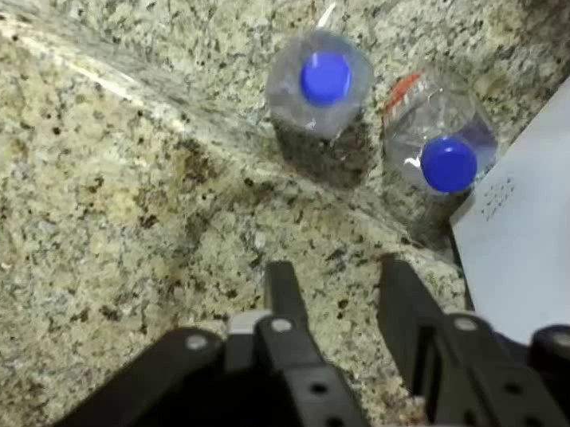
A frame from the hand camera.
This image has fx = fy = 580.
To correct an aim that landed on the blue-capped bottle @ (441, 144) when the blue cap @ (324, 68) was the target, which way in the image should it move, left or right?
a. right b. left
b. left
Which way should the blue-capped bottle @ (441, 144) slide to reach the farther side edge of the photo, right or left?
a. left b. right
a. left
